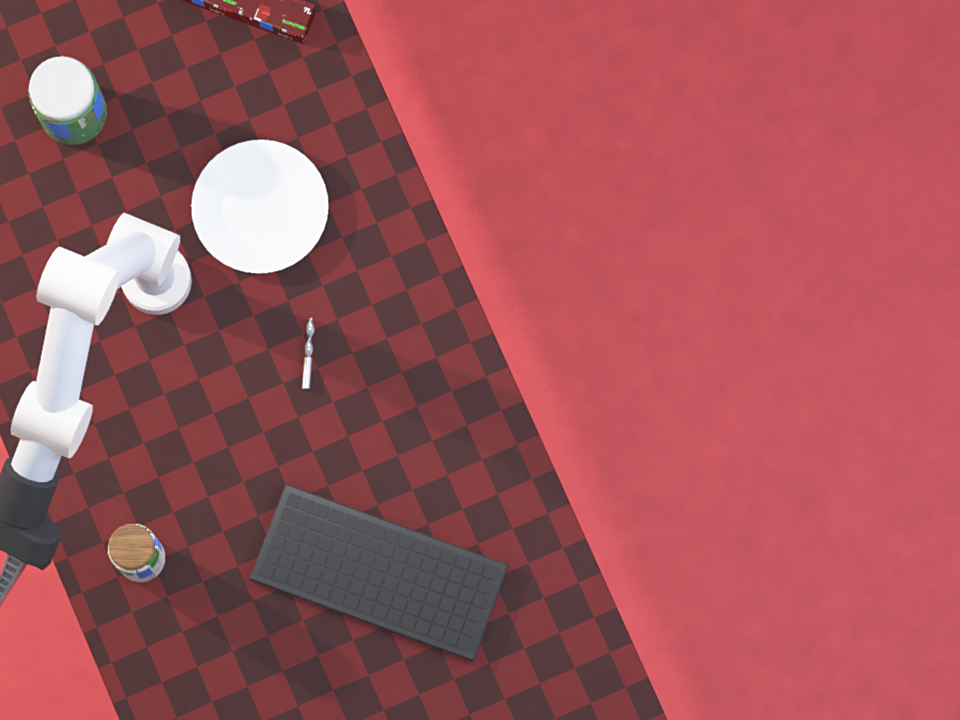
How much distance separates the camera from point <317, 314>? 4.1 metres
Where along the depth axis is the keyboard at pixel <379, 572>, counting from the camera? 4.0 metres
distance camera the jar at pixel <136, 552> 3.9 metres
Let me know the depth of the plate at pixel <259, 206>. 4.1 metres
Tell me how much more distant point <672, 313> is than point <293, 188>. 0.7 metres
So how far away from us is point <70, 381> in this picture? 3.6 metres
How far from the camera would you say point <464, 629> is? 4.0 metres
